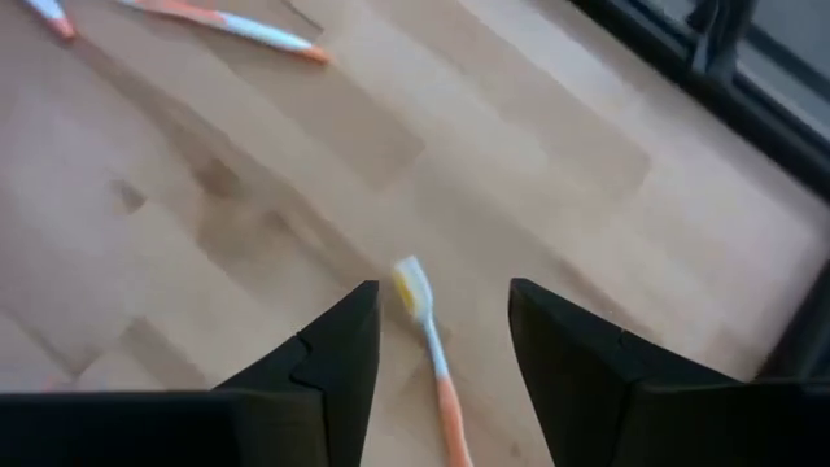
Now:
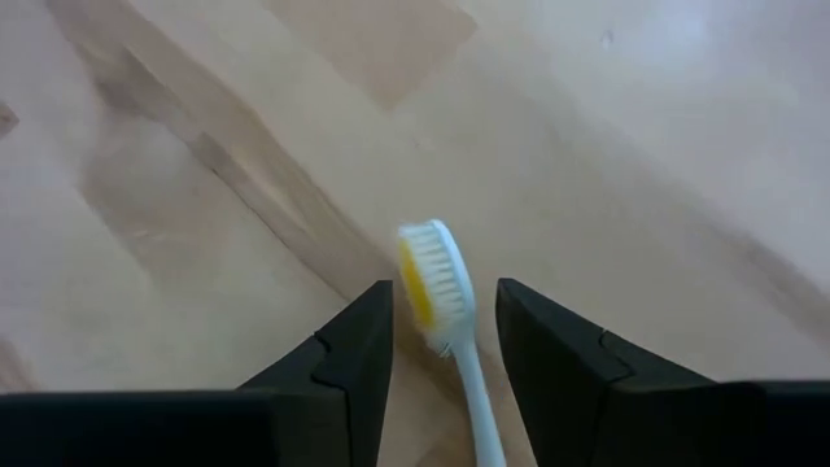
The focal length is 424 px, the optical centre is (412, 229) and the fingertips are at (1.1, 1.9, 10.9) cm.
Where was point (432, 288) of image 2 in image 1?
[412, 290]
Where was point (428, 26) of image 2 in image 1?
[398, 144]
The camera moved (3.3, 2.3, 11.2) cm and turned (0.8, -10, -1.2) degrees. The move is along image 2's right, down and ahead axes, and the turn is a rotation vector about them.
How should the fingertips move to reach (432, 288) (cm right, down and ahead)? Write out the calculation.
Same point in image 1: (412, 290)
Lens distortion: small
Corrected for the turn = (412, 290) rotated by (-0.8, 10, 1.2) degrees = (485, 298)
Parallax in x = 485 − 432 = 53 px
Pixels from centre = 485 − 412 = 73 px
Depth = (focal length × move right − pixels from centre × move ahead) ÷ parallax = (424 × 3.3 − 73 × 11.2) ÷ 53 = (1399.2 − 817.6) ÷ 53 = 581.6 ÷ 53 = 11.0 cm
Right of the camera = (x − centre x) × depth ÷ focal length = (432 − 412) × 11.0 ÷ 424 = 0.5 cm
Down from the camera = (y − centre y) × depth ÷ focal length = (288 − 229) × 11.0 ÷ 424 = 1.5 cm
From the fingertips = (right, down, depth) − fingertips = (0.5, 1.5, 11.0) − (1.1, 1.9, 10.9) = (-0.6, -0.4, 0.1) cm
Would closing now pinch that exact spot? yes
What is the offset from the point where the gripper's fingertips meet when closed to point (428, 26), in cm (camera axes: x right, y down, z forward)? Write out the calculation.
Same point in image 1: (398, 144)
Lens distortion: small
Corrected for the turn = (398, 144) rotated by (-0.8, 10, 1.2) degrees = (474, 150)
Parallax in y = 150 − 26 = 124 px
Pixels from centre = 150 − 229 = -79 px
Depth = (focal length × move down − pixels from centre × move ahead) ÷ parallax = (424 × 2.3 − (-79) × 11.2) ÷ 124 = (975.2 − (-884.8)) ÷ 124 = 1860 ÷ 124 = 15.0 cm
Right of the camera = (x − centre x) × depth ÷ focal length = (428 − 412) × 15.0 ÷ 424 = 0.6 cm
Down from the camera = (y − centre y) × depth ÷ focal length = (26 − 229) × 15.0 ÷ 424 = -7.2 cm
From the fingertips = (right, down, depth) − fingertips = (0.6, -7.2, 15.0) − (1.1, 1.9, 10.9) = (-0.5, -9.1, 4.1) cm
Would closing now pinch that exact spot? no
